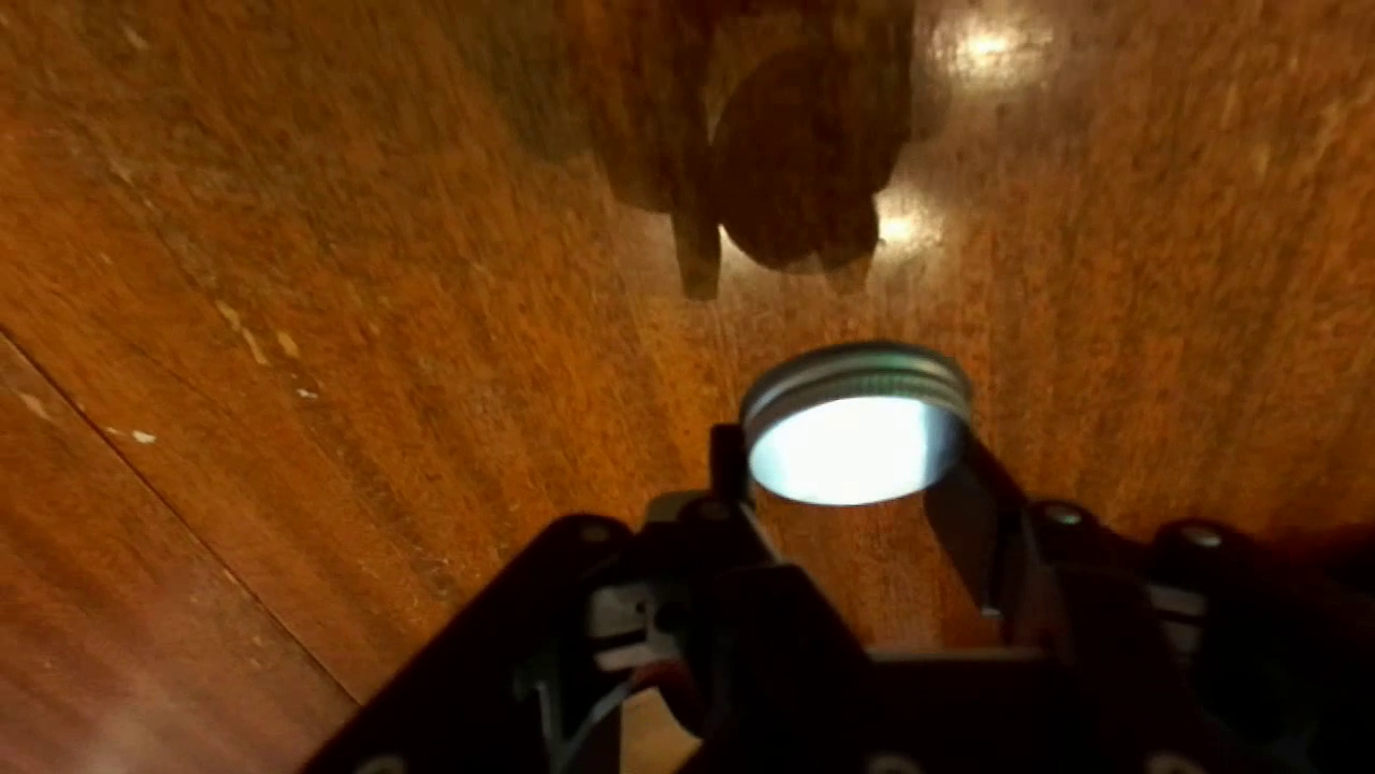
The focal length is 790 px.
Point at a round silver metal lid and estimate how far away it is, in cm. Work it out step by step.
Location: (856, 412)
Endpoints: (746, 440), (970, 408)
Apparent span = sqrt((970 - 746)^2 + (440 - 408)^2) = 226 px
Physical span: about 4.0 cm
Depth = focal length * physical span / apparent span = 790 * 4.0 / 226 = 14.0 cm
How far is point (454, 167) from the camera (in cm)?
16.9
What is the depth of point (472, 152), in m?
0.167
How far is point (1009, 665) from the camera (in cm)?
9.5
